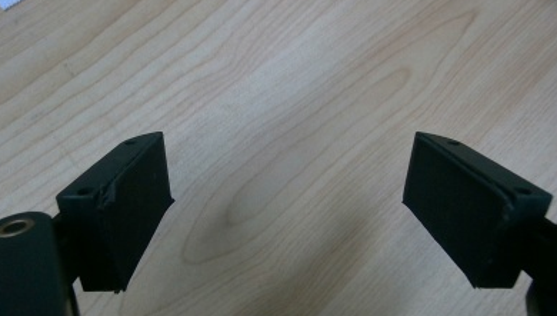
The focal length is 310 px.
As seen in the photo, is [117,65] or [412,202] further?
[117,65]

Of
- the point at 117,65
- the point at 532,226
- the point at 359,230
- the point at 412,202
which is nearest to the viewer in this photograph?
the point at 532,226

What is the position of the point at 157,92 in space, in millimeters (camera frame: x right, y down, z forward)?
(-55, -30, 139)

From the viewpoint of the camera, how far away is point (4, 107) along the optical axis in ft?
0.447

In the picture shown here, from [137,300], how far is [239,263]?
0.040 metres

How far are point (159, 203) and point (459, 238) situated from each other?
8.5cm

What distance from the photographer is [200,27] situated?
0.150m

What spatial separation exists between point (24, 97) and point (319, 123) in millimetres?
135

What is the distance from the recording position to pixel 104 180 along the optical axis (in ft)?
0.226

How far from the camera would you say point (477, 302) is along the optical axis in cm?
11.4

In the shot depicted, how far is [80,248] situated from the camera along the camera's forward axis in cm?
6.7

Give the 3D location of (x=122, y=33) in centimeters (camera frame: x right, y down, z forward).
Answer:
(-7.7, -6.1, 14.9)

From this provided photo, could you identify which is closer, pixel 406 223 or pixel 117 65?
pixel 406 223

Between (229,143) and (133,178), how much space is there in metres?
0.057

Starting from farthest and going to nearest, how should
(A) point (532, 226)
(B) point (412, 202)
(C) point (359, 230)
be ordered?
(C) point (359, 230) > (B) point (412, 202) > (A) point (532, 226)

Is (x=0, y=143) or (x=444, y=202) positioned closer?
(x=444, y=202)

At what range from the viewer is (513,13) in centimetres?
15.4

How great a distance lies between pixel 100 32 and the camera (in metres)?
0.149

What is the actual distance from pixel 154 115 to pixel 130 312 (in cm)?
8.0

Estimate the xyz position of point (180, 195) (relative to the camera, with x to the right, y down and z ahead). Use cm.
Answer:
(-4.0, 1.5, 12.5)

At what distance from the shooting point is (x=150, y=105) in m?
0.137

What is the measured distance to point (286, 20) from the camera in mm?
151
